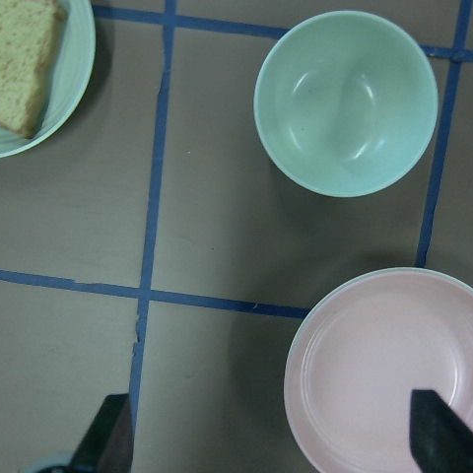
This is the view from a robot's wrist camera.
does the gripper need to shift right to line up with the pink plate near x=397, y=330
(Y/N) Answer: Y
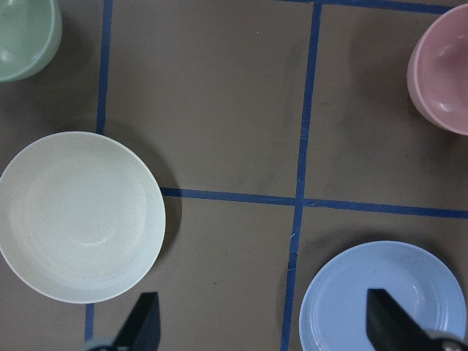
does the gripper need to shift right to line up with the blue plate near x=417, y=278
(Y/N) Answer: Y
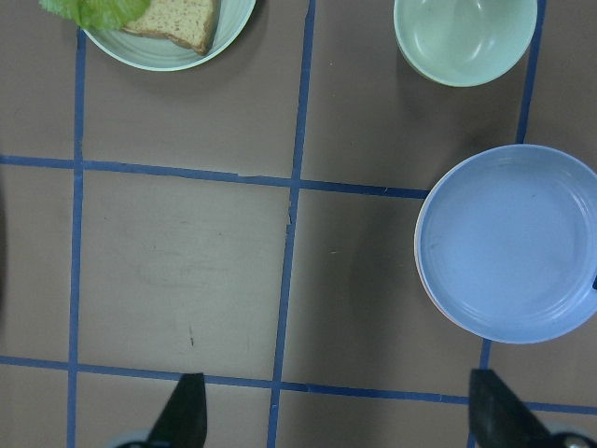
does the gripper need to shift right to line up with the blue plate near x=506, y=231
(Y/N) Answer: Y
